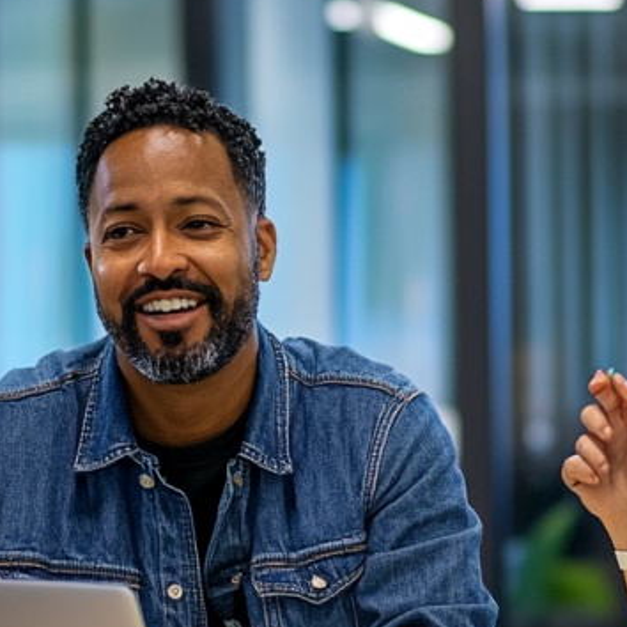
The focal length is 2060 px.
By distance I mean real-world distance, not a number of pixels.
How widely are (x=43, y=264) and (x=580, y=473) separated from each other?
391cm

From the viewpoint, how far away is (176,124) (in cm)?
258

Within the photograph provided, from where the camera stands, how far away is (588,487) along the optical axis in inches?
84.0

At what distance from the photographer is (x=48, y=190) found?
594 centimetres

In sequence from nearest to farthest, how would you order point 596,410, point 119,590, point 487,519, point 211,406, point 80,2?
1. point 119,590
2. point 596,410
3. point 211,406
4. point 487,519
5. point 80,2

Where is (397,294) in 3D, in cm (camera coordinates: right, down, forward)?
(22, -5, 550)

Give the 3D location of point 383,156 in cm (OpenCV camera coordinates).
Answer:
(19, -42, 559)

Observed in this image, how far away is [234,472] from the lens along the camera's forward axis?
244 cm

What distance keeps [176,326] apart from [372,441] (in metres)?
0.27

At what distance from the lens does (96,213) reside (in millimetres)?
2602

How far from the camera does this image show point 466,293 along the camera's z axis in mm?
4819

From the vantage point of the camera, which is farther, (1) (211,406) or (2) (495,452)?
(2) (495,452)

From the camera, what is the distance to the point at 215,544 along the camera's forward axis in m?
2.41

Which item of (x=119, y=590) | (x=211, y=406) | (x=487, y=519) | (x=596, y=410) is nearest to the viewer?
(x=119, y=590)

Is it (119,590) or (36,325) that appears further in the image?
(36,325)

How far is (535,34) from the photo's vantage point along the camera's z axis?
557 cm

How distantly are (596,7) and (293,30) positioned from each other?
2.67 feet

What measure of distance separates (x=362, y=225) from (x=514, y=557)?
99 cm

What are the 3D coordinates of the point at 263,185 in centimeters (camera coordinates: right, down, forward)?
(-7, -17, 268)

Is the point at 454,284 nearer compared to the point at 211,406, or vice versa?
the point at 211,406

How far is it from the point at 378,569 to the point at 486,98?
2596 millimetres

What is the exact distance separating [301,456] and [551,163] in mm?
3211

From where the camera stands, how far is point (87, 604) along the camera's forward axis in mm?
1537
